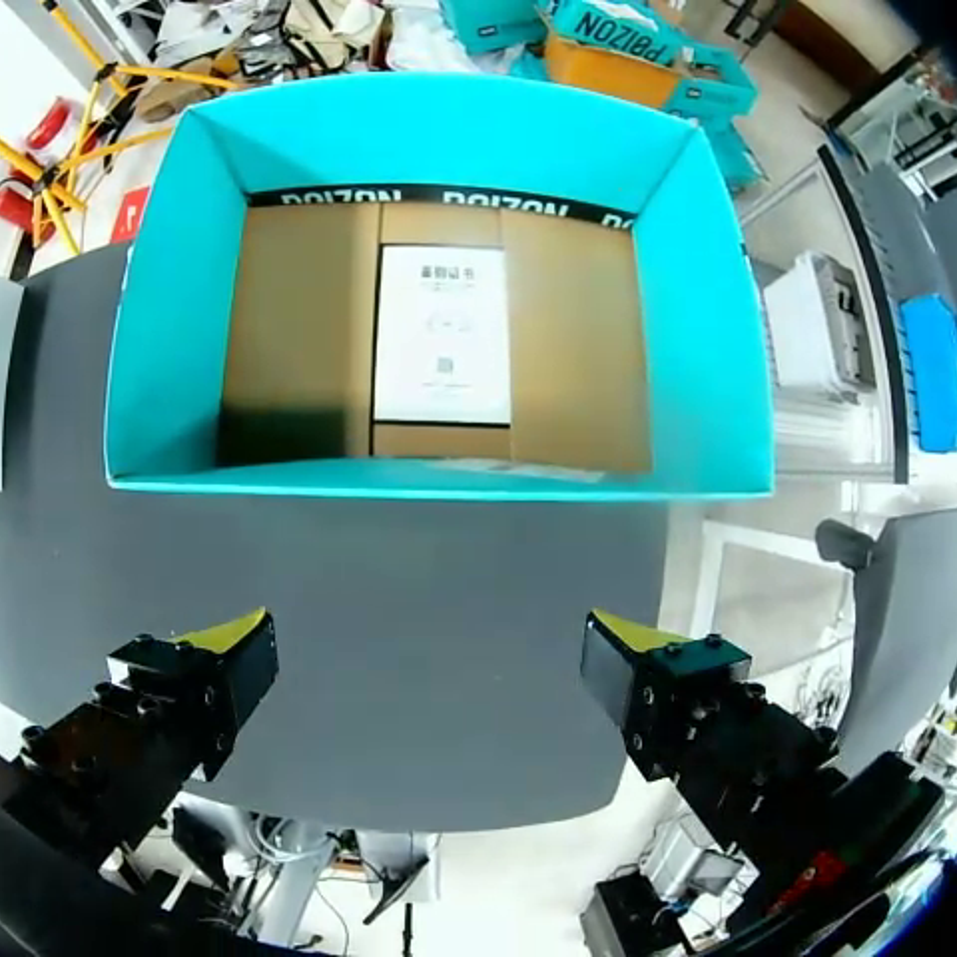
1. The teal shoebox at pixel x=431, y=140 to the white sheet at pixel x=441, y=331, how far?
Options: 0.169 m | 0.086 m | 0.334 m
0.169 m
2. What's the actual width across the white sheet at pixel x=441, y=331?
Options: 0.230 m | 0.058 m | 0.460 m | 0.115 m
0.115 m
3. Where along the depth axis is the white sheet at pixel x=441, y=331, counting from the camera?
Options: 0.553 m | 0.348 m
0.348 m
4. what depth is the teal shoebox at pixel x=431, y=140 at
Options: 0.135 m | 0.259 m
0.259 m
